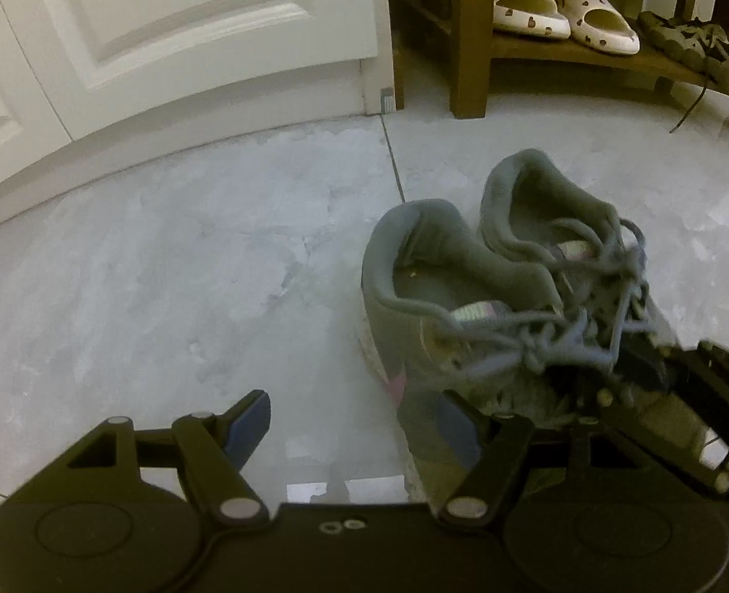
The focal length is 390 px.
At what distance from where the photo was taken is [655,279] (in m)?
0.274

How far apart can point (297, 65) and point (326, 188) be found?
0.470 feet

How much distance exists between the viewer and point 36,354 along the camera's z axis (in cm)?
28.7

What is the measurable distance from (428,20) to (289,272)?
38.1 centimetres

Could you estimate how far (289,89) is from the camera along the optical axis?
38.6 cm

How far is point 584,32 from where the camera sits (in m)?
0.328

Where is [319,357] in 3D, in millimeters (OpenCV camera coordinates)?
(-32, 43, 267)

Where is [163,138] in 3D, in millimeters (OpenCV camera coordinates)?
(-253, -202, 409)

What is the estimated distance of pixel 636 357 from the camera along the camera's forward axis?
129mm

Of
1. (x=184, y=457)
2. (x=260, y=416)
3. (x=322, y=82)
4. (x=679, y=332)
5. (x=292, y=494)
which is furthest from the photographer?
(x=322, y=82)

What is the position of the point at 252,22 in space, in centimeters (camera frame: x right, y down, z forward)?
(-10.9, -27.1, 29.7)

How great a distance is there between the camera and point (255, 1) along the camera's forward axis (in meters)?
0.279

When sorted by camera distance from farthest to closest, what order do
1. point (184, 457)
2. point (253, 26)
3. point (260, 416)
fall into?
point (253, 26), point (260, 416), point (184, 457)

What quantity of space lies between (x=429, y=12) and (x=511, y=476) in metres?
0.539

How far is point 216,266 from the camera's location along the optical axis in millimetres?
319

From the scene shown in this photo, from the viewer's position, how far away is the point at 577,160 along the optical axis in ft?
1.188

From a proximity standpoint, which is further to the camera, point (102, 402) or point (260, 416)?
point (102, 402)

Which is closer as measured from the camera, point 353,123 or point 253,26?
point 253,26

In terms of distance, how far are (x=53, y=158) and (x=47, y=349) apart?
282 mm

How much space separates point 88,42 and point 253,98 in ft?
0.701

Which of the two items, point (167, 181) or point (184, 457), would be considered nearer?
point (184, 457)

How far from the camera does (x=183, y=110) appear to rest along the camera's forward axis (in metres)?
0.380

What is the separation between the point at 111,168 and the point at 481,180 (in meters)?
0.472
